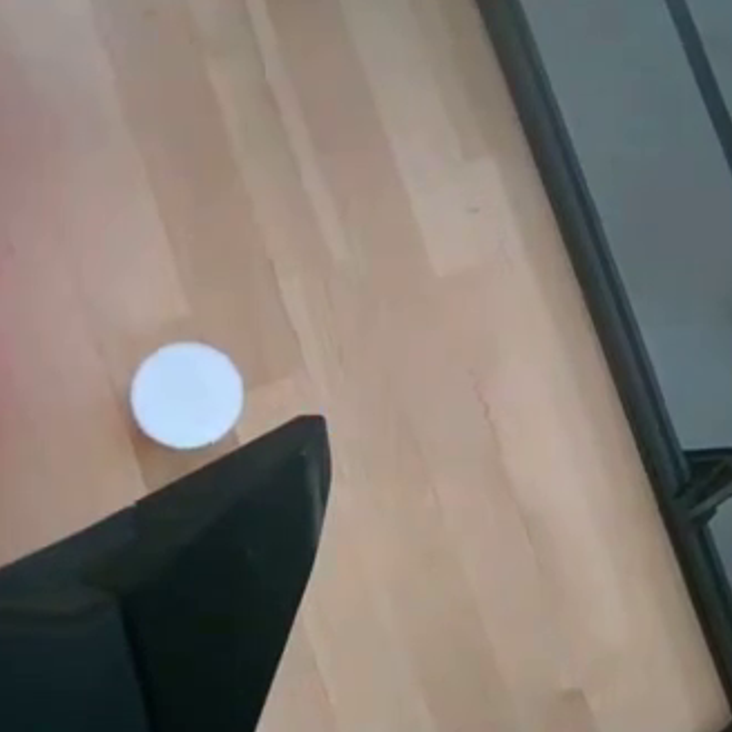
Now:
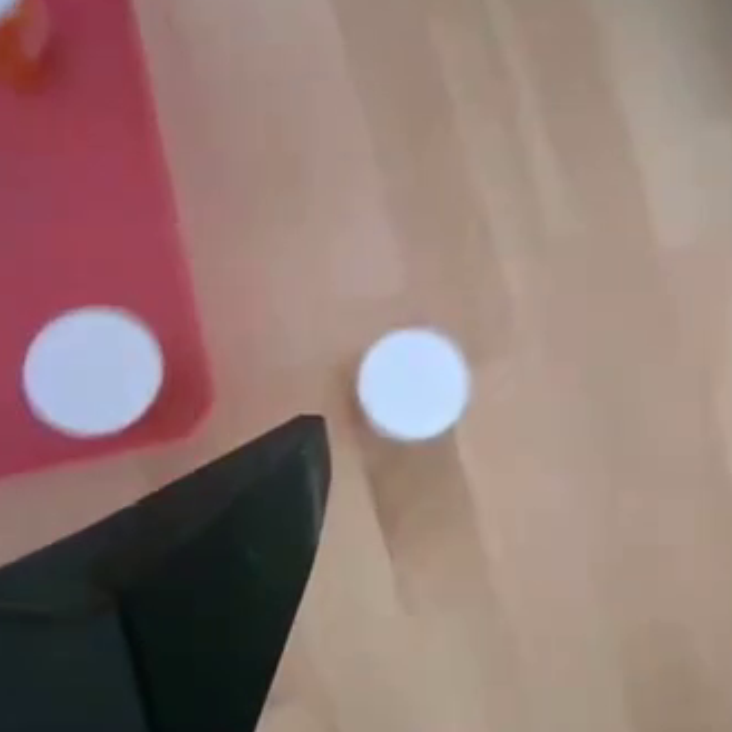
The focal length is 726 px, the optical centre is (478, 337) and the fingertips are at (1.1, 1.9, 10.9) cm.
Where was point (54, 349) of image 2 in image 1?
out of view
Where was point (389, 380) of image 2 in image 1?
[163, 390]
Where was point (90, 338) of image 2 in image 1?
out of view
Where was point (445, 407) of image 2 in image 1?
[224, 415]
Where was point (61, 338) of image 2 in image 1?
out of view
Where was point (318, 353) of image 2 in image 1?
[88, 371]
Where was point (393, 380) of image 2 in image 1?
[168, 390]
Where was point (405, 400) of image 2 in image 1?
[180, 409]
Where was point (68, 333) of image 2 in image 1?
out of view
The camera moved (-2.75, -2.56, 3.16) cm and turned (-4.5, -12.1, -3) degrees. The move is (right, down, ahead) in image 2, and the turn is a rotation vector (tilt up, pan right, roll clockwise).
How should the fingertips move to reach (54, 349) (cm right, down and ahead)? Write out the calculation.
In image 1: out of view, so can't triangulate
Depth ≈ 25.6 cm
Right of the camera ≈ -15.1 cm
Down from the camera ≈ 0.4 cm
From the fingertips = (right, down, depth) − fingertips = (-15.1, 0.4, 25.6) − (1.1, 1.9, 10.9) = (-16.2, -1.5, 14.7) cm
Between the fingers? no
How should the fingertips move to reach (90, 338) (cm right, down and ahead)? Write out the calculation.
In image 1: out of view, so can't triangulate
Depth ≈ 25.9 cm
Right of the camera = (x − centre x) × depth ÷ focal length = (90 − 478) × 25.9 ÷ 726 = -13.8 cm
Down from the camera = (y − centre y) × depth ÷ focal length = (338 − 337) × 25.9 ÷ 726 = 0.0 cm
From the fingertips = (right, down, depth) − fingertips = (-13.8, 0.0, 25.9) − (1.1, 1.9, 10.9) = (-14.9, -1.9, 15.0) cm
Between the fingers? no
